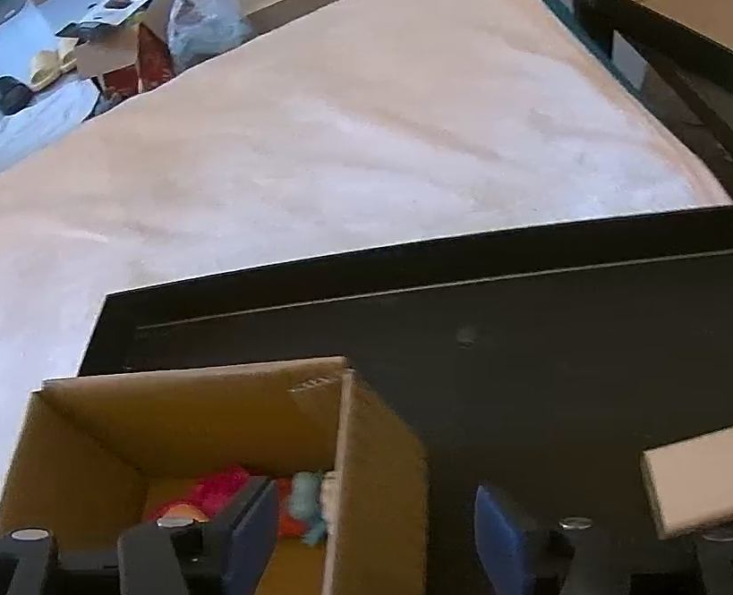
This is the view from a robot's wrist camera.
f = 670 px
[request] How far off is point (576, 252) from whoever took this picture? Give it in millimetres. Number only.
[reply] 306
[request] Measure how far point (79, 512) and point (324, 60) are from each other. Give it in millimetres. Number only.
[reply] 369
[request] How much distance lies between point (53, 310) and point (576, 252), point to point? Give it in millimetres. Number only.
[reply] 348
[request] Please report the distance between the lens and point (558, 556). Give it in millimetres. Number only.
[reply] 88
[request] Please determine how far apart point (557, 164) and point (558, 556) are. Give it in millimetres. Number only.
[reply] 298
[request] Is it the case that point (557, 164) is closer to the camera than point (53, 310)? Answer yes or no.
[reply] Yes.
